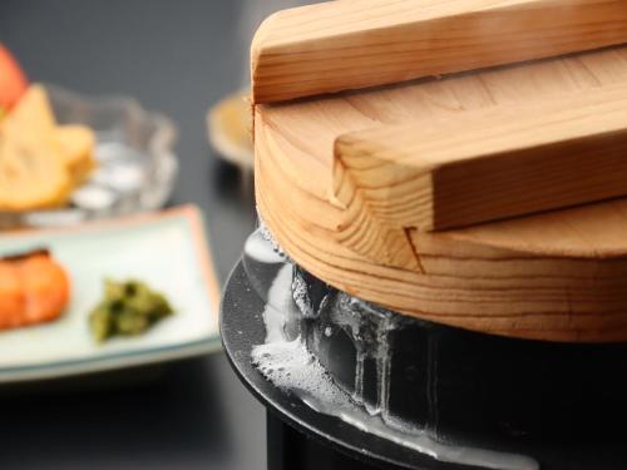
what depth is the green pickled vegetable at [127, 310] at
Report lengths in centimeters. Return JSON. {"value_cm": 95.9}
